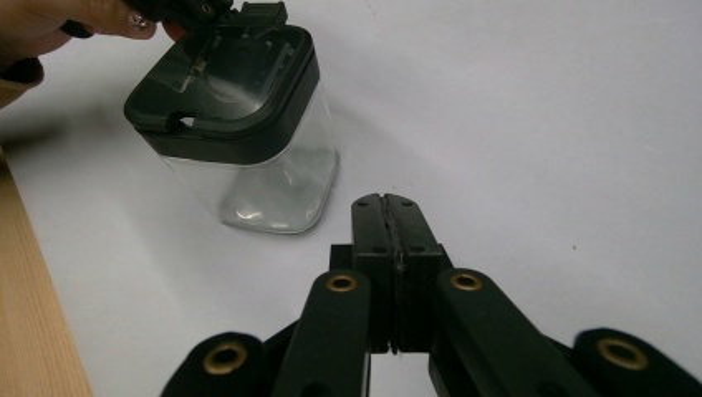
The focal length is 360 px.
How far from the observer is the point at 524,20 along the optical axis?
294mm

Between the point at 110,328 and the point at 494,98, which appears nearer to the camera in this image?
the point at 110,328

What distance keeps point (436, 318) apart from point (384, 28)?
0.968 ft

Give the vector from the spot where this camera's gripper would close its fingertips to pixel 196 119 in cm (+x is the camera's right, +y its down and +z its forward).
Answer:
(-7.2, -3.9, 3.4)

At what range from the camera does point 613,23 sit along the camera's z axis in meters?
0.276

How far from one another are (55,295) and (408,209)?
22.1 centimetres

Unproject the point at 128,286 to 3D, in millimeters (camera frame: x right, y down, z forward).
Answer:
(-126, 51, 204)

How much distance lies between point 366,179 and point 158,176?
147 millimetres

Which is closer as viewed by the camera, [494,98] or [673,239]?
[673,239]

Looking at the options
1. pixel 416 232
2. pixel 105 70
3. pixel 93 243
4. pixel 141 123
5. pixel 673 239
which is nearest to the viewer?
pixel 416 232

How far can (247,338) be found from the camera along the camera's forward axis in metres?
0.059

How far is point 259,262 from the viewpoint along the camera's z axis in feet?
0.662

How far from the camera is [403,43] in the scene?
29.7 centimetres

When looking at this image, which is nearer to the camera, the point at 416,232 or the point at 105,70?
the point at 416,232

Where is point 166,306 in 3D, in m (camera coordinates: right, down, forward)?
(-0.100, 0.059, 0.194)

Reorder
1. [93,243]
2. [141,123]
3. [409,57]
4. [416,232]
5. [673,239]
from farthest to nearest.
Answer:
[409,57], [93,243], [673,239], [141,123], [416,232]

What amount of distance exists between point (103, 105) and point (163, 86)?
19.2 cm

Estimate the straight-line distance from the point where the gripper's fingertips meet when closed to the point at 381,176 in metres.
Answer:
0.114

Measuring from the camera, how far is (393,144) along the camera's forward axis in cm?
23.7

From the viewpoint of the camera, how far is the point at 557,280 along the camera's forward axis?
6.87 inches

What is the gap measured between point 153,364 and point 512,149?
0.762 ft

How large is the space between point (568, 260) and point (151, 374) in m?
0.214

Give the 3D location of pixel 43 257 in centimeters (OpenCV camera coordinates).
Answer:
(-19.2, 3.7, 22.3)

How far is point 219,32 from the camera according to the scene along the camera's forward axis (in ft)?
0.593

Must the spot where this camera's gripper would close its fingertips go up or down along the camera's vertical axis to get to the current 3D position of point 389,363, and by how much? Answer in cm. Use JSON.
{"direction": "down", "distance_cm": 6.9}

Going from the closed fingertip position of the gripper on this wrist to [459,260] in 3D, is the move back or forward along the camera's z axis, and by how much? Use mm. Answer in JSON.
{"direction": "forward", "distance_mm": 74}

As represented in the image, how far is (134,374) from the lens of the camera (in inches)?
6.91
